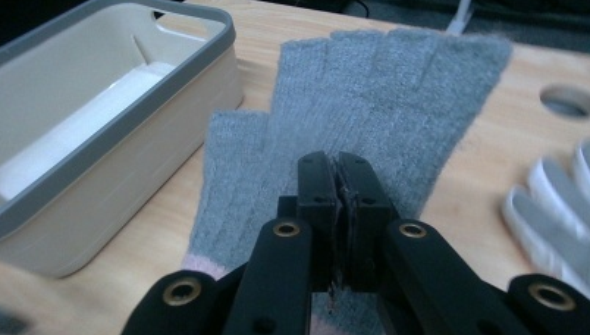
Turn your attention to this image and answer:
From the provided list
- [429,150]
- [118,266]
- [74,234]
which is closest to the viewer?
[429,150]

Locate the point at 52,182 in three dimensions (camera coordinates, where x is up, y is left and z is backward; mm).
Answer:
(-9, 149, -197)

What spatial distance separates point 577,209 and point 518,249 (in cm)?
4.4

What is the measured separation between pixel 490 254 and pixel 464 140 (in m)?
0.109

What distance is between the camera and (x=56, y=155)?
330mm

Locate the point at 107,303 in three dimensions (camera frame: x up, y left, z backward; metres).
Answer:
(-0.098, 0.135, -0.231)

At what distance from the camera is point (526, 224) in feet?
0.694

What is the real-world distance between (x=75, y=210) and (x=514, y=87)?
406 mm

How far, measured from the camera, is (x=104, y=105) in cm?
37.3

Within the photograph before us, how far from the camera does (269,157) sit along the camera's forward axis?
0.144m

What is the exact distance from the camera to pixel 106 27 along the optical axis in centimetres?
36.8

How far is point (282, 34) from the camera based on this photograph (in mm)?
433

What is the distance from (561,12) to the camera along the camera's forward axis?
1428 mm

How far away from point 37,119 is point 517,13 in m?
1.846

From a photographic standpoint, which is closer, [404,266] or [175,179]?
[404,266]

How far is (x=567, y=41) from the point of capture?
129.9 centimetres

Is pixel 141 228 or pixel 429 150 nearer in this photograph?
pixel 429 150

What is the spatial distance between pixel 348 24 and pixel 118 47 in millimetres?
295

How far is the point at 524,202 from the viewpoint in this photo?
220mm

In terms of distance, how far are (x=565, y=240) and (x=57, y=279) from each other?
0.359 meters

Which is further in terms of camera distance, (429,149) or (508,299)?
(429,149)

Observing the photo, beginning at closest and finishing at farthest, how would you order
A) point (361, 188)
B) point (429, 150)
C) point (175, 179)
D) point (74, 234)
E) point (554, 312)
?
1. point (554, 312)
2. point (361, 188)
3. point (429, 150)
4. point (74, 234)
5. point (175, 179)

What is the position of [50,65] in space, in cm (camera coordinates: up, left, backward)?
(10.7, 25.6, -33.4)
